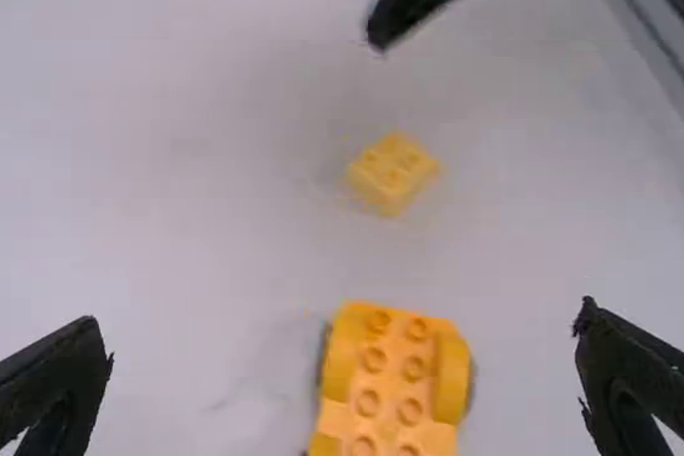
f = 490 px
Input: Estimate the camera's range to the small yellow block. (in m) Use a full sentence.
Output: The z-distance from the camera to the small yellow block is 0.258 metres.
Input: Align with the small yellow block: left or right? Use a full sentence.
Output: With the gripper as reference, the small yellow block sits to the right.
